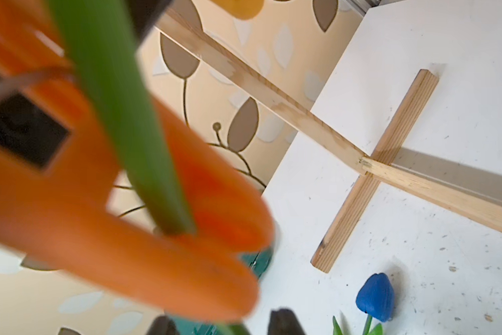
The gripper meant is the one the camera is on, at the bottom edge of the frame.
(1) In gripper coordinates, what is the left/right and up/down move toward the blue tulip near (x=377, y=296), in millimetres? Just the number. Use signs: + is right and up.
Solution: (155, -184)
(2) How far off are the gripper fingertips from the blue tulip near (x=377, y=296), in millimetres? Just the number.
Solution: 294
